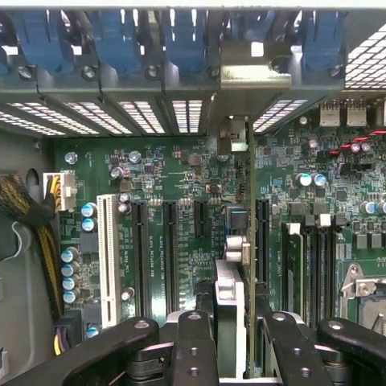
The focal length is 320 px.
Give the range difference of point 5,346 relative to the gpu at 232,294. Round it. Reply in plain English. 3 cm farther.
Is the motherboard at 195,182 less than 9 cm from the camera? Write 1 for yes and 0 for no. 0
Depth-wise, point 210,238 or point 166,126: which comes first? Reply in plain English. Point 166,126 is nearer.
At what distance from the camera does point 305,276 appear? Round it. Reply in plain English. 21 cm from the camera.
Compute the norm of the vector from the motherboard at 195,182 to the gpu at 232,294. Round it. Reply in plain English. Approximately 10 cm.
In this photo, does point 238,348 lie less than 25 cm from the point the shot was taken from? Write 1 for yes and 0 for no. 1
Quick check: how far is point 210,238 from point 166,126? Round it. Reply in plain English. That's roughly 8 cm.
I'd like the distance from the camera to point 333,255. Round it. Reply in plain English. That's 21 cm.
